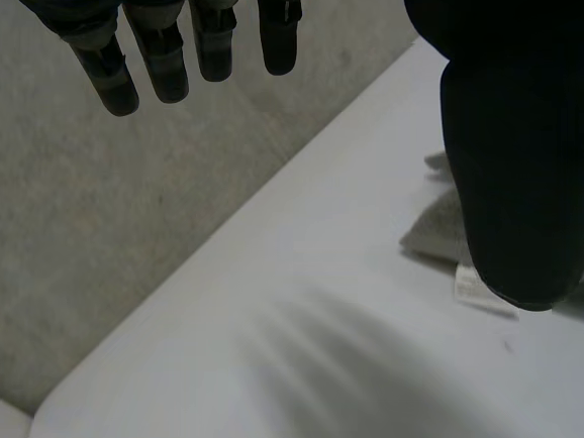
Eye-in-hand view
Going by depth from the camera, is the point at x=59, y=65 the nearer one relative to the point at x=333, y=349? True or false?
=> false
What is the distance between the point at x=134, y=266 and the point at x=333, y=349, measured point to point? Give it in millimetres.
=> About 427 millimeters.
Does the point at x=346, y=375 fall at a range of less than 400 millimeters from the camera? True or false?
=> true
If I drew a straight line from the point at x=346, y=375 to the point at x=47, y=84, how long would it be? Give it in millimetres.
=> About 541 millimeters.
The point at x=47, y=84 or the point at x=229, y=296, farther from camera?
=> The farther one is the point at x=47, y=84.
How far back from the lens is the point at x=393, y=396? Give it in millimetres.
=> I'd estimate 244 millimeters.
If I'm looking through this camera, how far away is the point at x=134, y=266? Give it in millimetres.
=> I'd estimate 625 millimeters.
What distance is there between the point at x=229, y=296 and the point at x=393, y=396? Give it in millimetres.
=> 264 millimeters or so.
